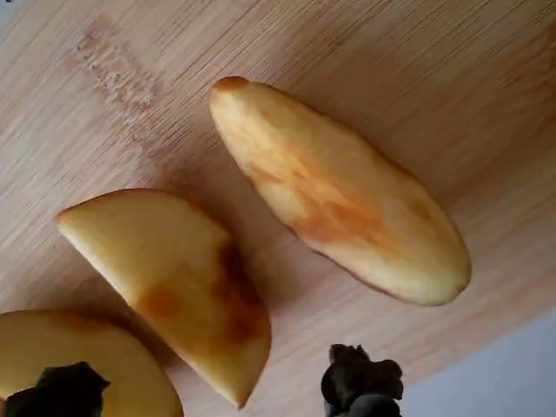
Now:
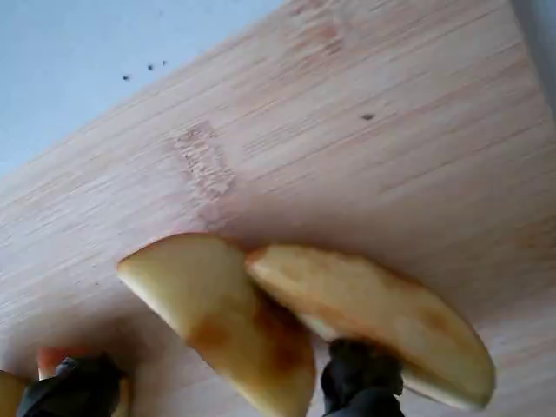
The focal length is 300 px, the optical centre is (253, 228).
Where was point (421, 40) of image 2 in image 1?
out of view
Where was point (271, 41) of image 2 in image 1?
out of view
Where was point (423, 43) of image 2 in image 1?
out of view
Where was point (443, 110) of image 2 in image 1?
out of view
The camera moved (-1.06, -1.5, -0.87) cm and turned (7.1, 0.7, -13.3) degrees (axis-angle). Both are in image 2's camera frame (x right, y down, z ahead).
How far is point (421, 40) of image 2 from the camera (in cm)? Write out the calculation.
Match in image 1: out of view, so can't triangulate
Depth ≈ 10.4 cm
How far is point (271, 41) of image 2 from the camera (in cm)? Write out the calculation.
Match in image 1: out of view, so can't triangulate
Depth ≈ 11.1 cm
